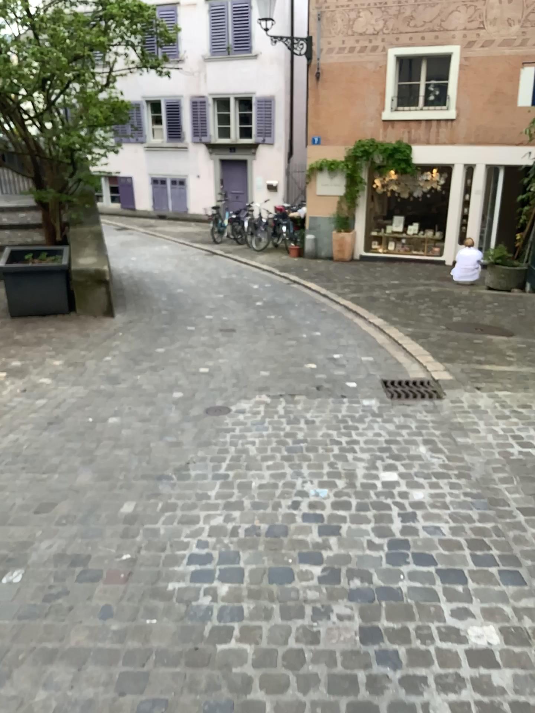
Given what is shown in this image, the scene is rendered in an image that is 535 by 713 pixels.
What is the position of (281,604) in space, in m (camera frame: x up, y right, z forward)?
(-0.92, 0.05, 2.14)

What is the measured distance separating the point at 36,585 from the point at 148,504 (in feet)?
2.17

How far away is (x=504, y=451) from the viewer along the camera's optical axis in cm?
331

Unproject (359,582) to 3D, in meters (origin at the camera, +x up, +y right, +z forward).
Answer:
(-0.88, 0.35, 2.25)

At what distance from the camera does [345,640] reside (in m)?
1.96

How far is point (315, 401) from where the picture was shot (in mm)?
4184

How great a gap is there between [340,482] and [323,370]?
1.97m

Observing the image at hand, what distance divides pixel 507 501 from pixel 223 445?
1.54 meters

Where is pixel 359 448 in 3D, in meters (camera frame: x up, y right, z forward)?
(-0.57, 0.53, 3.40)

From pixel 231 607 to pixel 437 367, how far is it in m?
3.21

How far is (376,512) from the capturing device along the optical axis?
272 cm

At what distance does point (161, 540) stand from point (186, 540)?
0.11 m

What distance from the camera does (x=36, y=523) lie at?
2682mm

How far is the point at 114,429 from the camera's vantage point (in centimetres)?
372

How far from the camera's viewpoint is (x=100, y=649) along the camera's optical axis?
1955mm

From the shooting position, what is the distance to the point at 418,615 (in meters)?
2.07

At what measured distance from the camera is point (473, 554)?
2.40 m

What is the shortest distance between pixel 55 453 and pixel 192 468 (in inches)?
32.0
